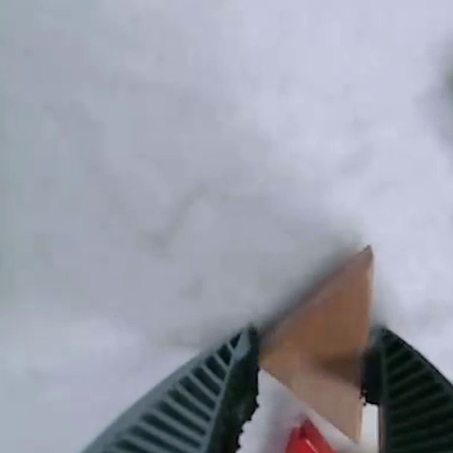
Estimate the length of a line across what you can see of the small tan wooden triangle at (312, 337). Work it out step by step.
Actual size ~ 2.3 cm
Edge pixels: (263, 332), (370, 344)
Apparent size = sqrt((370 - 263)**2 + (344 - 332)**2) = 108 px
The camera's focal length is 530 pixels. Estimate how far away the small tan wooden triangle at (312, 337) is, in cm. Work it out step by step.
Distance from the camera = focal length * actual size / apparent size = 530 * 2.3 / 108 = 11.3 cm
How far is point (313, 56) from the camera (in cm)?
9.5
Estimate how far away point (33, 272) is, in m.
0.111
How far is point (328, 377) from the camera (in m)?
0.116
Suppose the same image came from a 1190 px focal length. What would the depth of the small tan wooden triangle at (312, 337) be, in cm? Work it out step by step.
Distance from the camera = focal length * actual size / apparent size = 1190 * 2.3 / 108 = 25.3 cm
